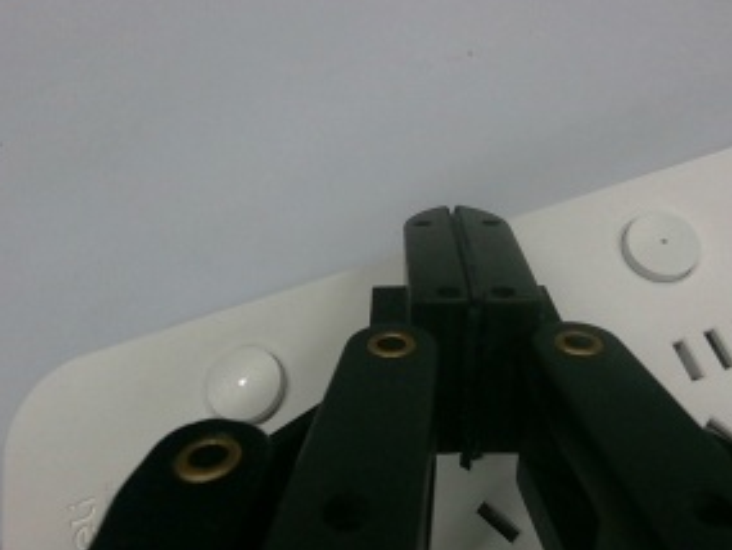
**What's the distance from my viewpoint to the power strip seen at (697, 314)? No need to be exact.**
Approx. 0.10m

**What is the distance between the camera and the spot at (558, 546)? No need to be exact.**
Approx. 0.07m

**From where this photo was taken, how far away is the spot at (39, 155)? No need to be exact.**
Approx. 0.19m

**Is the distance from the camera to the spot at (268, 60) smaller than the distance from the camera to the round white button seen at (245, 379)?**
No

